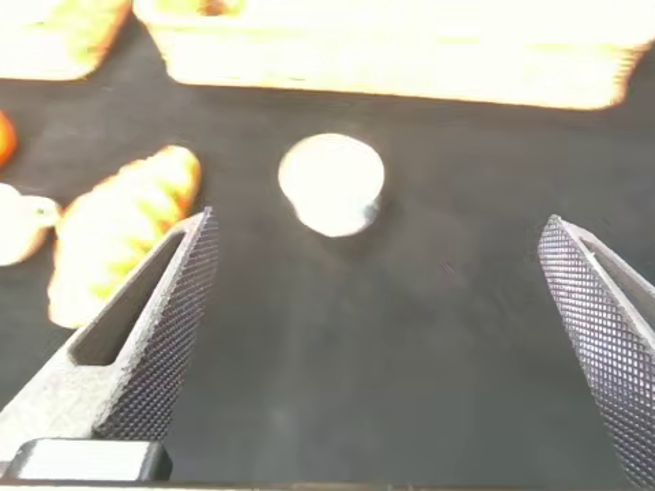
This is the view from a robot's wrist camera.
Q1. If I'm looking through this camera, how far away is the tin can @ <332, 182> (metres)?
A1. It's roughly 0.305 m from the lens.

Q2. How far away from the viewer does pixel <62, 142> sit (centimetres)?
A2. It's roughly 40.8 cm from the lens.

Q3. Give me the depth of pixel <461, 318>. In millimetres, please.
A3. About 283 mm.

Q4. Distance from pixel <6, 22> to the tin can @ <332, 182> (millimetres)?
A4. About 329 mm apart.

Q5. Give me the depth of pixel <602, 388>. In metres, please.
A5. Roughly 0.097 m from the viewpoint.

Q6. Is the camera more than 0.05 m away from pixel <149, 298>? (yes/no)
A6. Yes

